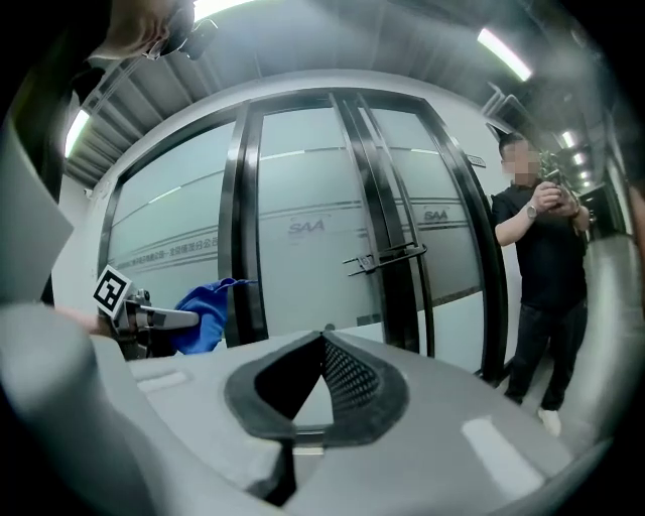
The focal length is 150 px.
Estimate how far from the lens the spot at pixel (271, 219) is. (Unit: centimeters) 76.8 centimeters
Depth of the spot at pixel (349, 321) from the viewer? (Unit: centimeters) 70.5 centimeters
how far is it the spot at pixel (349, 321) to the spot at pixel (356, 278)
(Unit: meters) 0.216 meters
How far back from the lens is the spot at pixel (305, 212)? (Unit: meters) 0.774 meters
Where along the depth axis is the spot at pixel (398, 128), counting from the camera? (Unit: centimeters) 87.9 centimeters
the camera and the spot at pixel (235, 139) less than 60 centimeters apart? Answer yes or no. no
